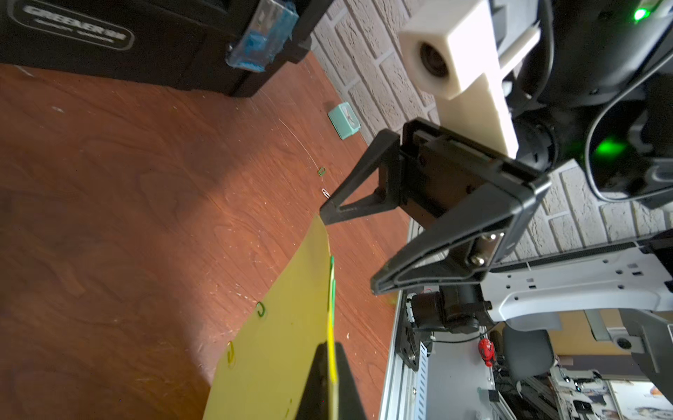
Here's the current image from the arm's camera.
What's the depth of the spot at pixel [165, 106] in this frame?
Roughly 24.1 cm.
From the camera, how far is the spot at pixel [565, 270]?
Roughly 34.0 cm.
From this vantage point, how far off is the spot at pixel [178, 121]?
Roughly 24.6 cm.
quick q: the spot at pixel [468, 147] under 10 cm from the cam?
Nope.
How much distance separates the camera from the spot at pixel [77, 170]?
Roughly 17.7 cm.
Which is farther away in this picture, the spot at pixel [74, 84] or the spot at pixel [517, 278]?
The spot at pixel [517, 278].
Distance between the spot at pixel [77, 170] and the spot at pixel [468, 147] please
Roughly 27.8 cm.
